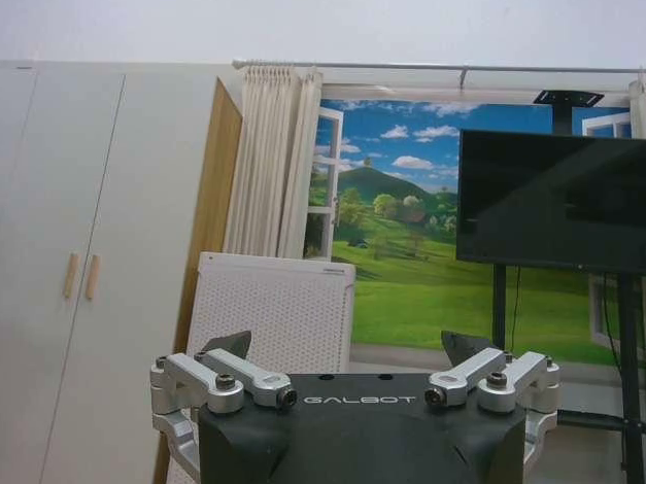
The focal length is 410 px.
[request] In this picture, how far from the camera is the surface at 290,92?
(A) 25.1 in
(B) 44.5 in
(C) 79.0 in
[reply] C
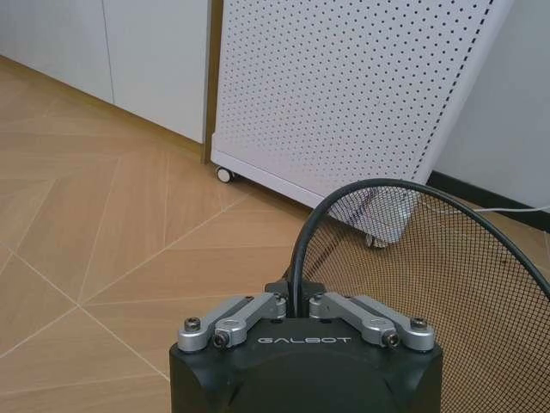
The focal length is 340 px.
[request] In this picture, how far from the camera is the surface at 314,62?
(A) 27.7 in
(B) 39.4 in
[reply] A
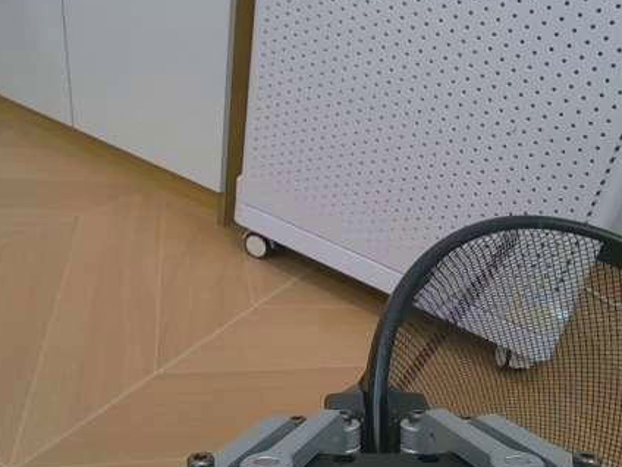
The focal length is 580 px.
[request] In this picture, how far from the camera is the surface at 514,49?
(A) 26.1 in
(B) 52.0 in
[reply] A
